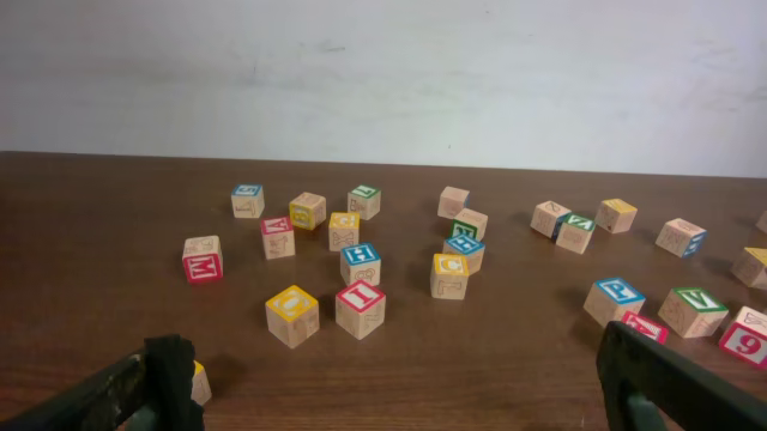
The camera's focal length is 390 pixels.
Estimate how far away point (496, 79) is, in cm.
57.1
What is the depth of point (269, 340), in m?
0.31
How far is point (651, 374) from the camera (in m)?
0.07
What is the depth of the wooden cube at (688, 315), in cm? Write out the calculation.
Physical size ~ 4.4 cm
Edge pixels: (675, 332), (707, 292)
Size in the image = sqrt((707 - 675)**2 + (332 - 292)**2) = 51 px
Depth = focal length * physical size / size in the image = 390 * 4.4 / 51 = 33.6 cm
